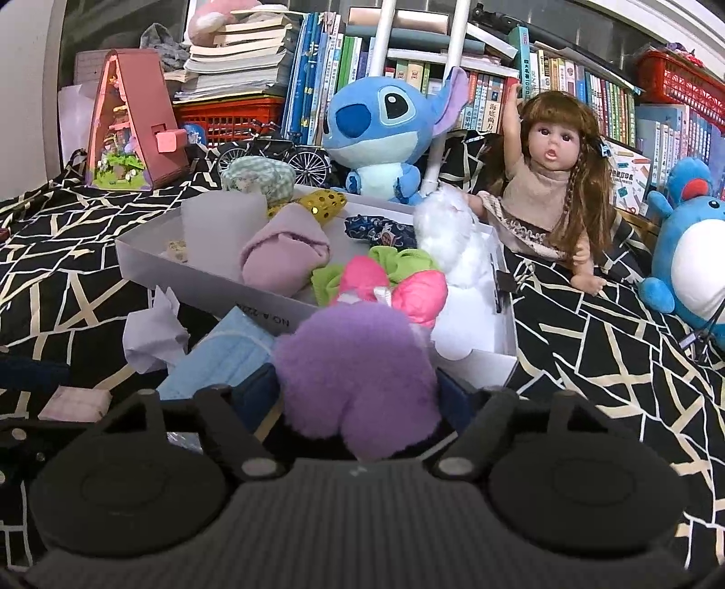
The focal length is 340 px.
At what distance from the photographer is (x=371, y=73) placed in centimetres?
43.3

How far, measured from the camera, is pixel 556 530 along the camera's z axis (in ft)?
0.124

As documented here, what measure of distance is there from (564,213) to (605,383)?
239mm

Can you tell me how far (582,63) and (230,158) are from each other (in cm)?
60.1

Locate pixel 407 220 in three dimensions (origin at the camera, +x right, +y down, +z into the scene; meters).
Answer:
(0.055, -0.078, 0.372)

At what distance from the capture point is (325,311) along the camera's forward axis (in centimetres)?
16.0

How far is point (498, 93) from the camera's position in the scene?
0.424m

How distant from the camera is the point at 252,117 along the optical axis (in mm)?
485

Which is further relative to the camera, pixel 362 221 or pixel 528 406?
pixel 362 221

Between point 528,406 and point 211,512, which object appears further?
point 528,406

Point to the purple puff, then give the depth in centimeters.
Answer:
[358, 381], 14.1 centimeters

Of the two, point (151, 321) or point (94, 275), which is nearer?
point (151, 321)

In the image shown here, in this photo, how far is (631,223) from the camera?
405 millimetres

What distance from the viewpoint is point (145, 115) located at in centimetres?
41.1

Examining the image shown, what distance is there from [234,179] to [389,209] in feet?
0.577

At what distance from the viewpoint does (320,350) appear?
0.477 ft

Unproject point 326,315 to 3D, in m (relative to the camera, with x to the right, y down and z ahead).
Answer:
(-0.015, 0.012, 0.157)

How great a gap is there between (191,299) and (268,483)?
0.195 m
